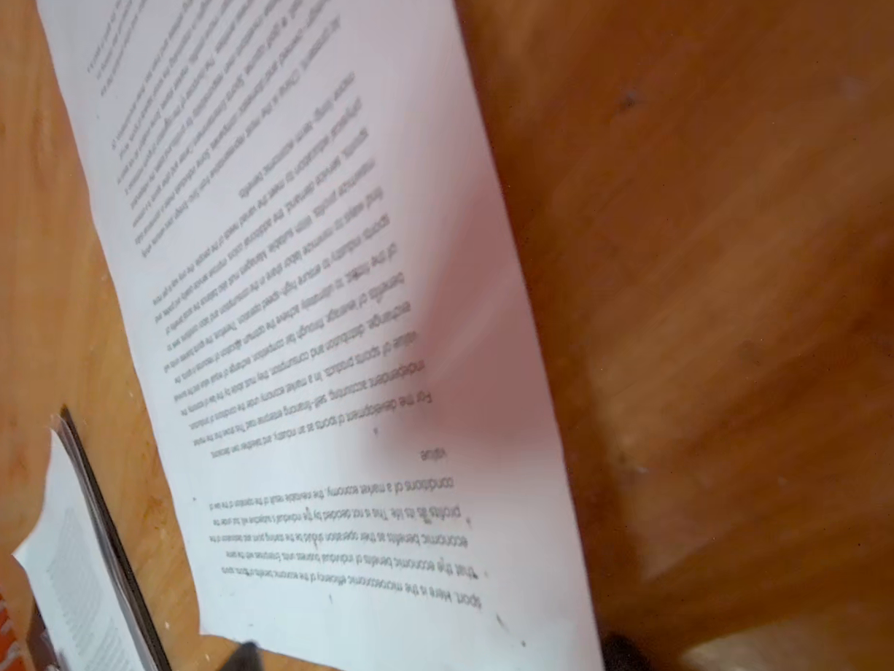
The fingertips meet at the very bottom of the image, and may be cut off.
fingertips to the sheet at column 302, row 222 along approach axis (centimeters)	7.5
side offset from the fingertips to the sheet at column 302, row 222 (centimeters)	left 3.4
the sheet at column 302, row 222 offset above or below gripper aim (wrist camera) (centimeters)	up 6.4
